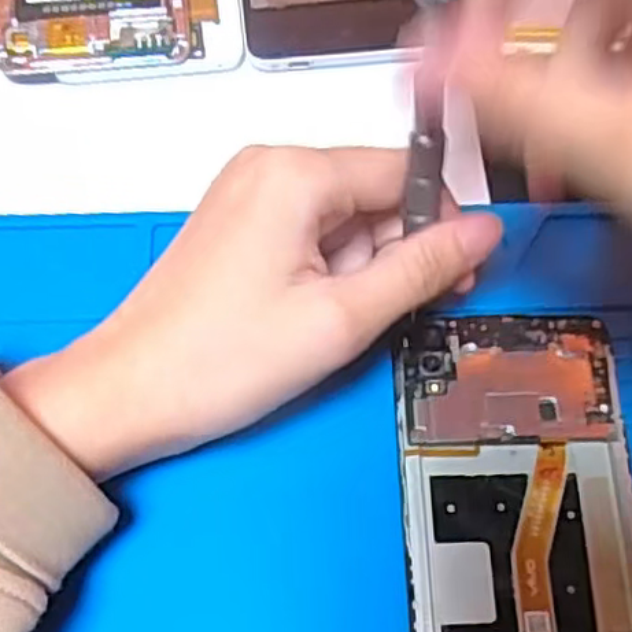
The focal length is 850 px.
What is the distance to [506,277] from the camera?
29.6 centimetres

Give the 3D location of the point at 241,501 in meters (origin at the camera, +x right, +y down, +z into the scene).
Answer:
(-0.023, 0.058, 0.255)

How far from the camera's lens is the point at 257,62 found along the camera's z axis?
340 mm

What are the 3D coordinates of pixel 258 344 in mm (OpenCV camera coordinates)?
(-15, 9, 225)

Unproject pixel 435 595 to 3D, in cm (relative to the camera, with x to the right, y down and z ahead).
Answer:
(3.5, 8.2, 23.9)

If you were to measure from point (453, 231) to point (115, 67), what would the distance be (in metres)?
0.16

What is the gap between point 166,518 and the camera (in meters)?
0.25

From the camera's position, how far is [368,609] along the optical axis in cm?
24.1

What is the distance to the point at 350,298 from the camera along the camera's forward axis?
22.9cm

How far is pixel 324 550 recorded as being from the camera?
0.821 ft

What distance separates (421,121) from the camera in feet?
0.76

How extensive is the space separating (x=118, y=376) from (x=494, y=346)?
0.12m

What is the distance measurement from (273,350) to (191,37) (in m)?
0.17

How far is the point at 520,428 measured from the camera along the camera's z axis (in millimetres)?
261

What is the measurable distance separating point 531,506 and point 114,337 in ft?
0.44

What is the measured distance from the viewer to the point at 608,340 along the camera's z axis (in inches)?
11.01

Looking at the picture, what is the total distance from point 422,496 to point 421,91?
0.375 ft
